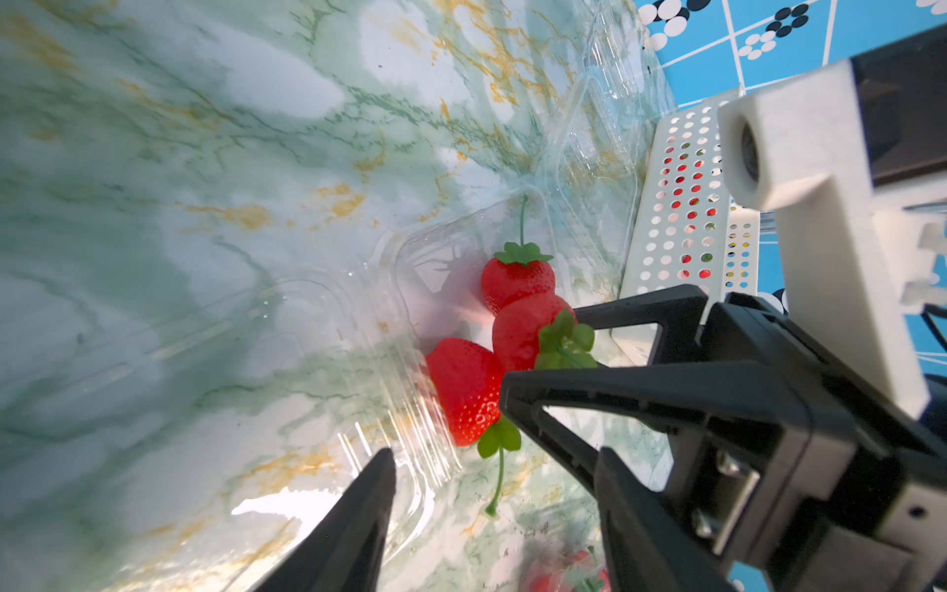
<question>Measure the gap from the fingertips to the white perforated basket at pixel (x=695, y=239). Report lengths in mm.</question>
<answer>288</answer>
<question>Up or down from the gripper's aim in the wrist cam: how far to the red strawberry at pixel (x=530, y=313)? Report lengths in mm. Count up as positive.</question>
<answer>14</answer>
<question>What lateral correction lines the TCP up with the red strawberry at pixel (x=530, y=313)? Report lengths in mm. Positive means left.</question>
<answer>-17</answer>
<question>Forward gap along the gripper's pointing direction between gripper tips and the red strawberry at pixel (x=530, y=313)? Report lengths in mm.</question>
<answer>54</answer>
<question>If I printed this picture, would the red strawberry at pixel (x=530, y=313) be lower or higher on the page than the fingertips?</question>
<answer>higher</answer>
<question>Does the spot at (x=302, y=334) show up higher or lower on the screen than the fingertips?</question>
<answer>higher</answer>
